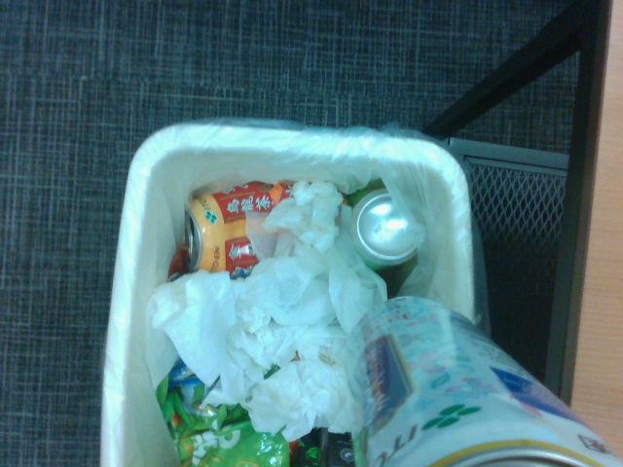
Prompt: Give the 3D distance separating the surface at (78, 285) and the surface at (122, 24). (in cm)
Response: Around 29.2 cm

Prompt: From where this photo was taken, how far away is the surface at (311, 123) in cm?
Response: Around 67.3 cm

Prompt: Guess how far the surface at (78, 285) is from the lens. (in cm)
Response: Around 65.3 cm

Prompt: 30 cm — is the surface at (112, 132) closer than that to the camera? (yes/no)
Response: No

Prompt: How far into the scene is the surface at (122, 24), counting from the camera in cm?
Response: Around 65.9 cm

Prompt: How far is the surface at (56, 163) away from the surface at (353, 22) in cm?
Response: Around 36.7 cm

